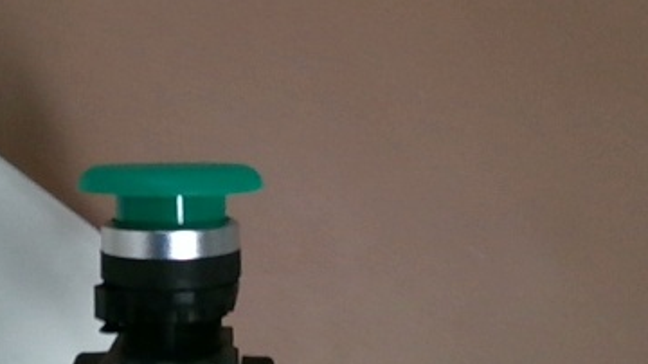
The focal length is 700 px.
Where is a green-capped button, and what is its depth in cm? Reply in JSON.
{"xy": [157, 195], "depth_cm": 13.5}
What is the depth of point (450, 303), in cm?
39.3
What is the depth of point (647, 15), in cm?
42.2
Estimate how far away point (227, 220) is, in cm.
14.2
